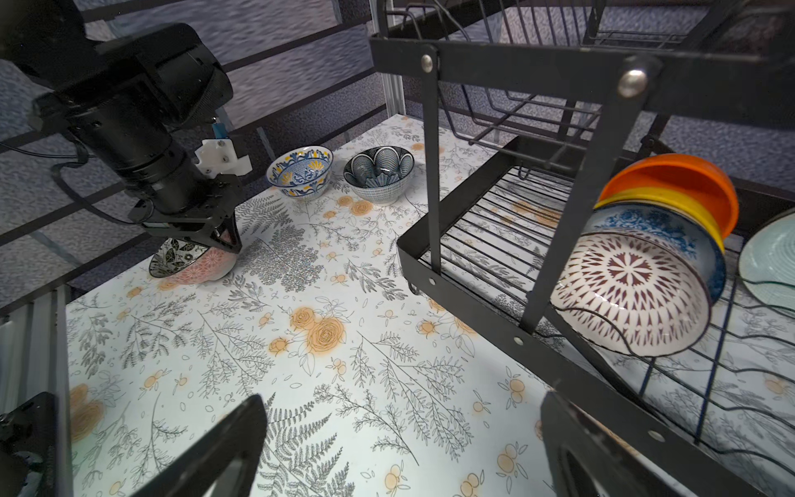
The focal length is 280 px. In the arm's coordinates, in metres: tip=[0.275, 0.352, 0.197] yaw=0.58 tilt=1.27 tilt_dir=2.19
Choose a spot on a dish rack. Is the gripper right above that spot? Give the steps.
Dish rack: pixel (432, 193)
Spot straight below the gripper: (434, 494)
Offset right in the image ~ 0.019 m
Offset up in the image ~ 0.151 m
Image right, in the arm's axes = (cos(yaw), sin(yaw)) = (cos(0.58), sin(0.58)) = (0.836, 0.548)
Image up, in the arm's axes = (-sin(yaw), cos(yaw)) = (-0.548, 0.836)
Move = offset right * image right + offset up * image up = 0.019 * (0.836, 0.548) + 0.151 * (-0.548, 0.836) = (-0.067, 0.137) m
New position = tip + move = (0.275, 0.352) + (-0.067, 0.137) = (0.208, 0.489) m
Distance to move = sqrt((-0.067)**2 + 0.137**2) = 0.153 m
Lined up (within 0.02 m)? 0.153 >= 0.02, so no
